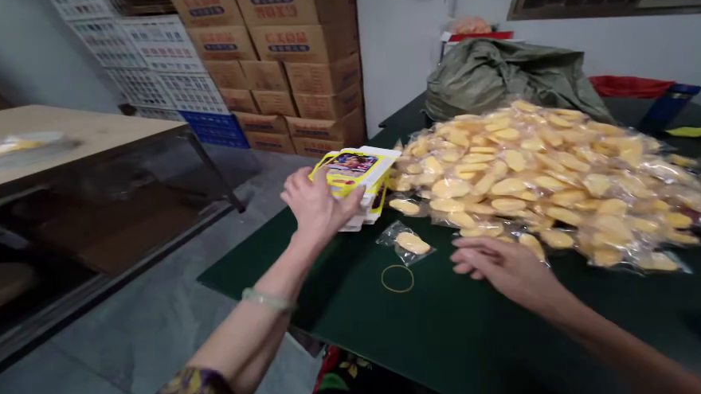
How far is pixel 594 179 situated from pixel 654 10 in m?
2.323

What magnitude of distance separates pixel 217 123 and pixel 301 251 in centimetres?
278.3

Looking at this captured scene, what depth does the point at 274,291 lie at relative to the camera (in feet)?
0.993

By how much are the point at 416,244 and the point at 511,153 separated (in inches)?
11.01

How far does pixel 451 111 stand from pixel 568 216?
548mm

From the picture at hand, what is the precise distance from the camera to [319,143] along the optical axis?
1.986 meters

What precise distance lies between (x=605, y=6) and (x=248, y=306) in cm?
274.4

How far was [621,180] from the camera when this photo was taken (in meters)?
0.428

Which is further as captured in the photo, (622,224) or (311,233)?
(622,224)

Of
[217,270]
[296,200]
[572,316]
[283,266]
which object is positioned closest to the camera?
[572,316]

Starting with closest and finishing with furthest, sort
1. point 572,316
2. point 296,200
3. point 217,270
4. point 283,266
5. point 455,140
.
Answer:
point 572,316 < point 283,266 < point 296,200 < point 217,270 < point 455,140

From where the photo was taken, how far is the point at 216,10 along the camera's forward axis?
1364 mm

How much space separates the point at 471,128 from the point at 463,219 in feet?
1.044

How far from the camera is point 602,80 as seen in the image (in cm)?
134.4

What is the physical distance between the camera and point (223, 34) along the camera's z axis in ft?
4.863

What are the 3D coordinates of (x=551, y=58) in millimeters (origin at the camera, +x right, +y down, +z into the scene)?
(604, -550, 632)

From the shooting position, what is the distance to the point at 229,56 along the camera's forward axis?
1.614 m

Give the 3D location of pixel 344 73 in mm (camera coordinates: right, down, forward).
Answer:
(-39, -1066, 1505)

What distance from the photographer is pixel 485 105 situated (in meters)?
0.662

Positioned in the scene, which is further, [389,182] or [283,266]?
[389,182]

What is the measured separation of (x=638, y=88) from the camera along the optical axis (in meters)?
1.350

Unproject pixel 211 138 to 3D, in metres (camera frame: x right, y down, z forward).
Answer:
(-1.487, -0.857, 2.776)
